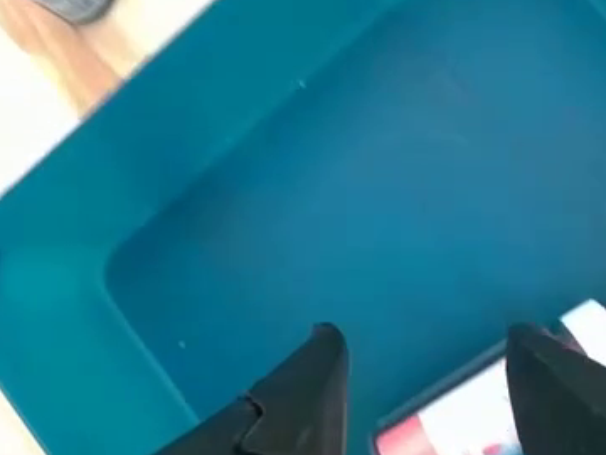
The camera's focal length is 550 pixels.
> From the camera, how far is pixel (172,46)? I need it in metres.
Looks like 0.178 m.
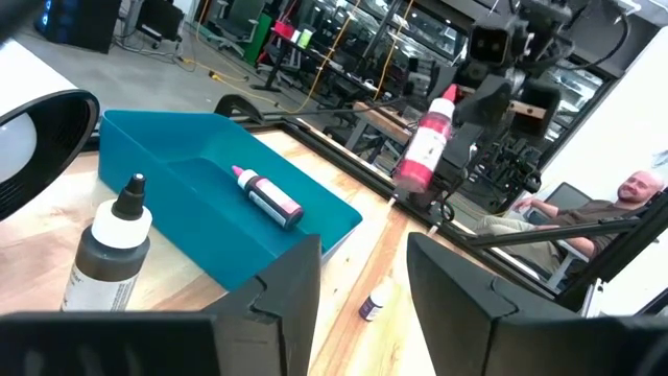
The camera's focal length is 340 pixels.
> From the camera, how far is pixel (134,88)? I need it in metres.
Looks like 2.612 m.
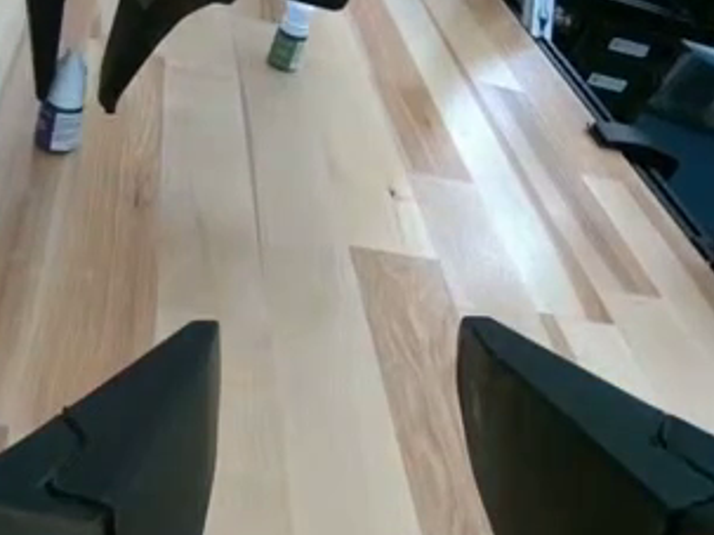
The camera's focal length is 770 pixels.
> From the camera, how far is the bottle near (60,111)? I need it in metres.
Looks like 0.314 m.
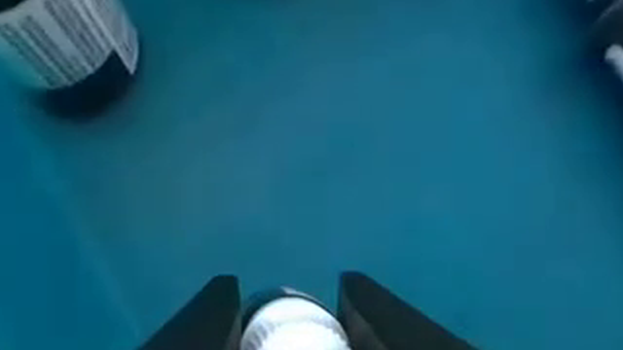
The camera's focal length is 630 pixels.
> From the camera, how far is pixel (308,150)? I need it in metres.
Looks like 0.169 m.
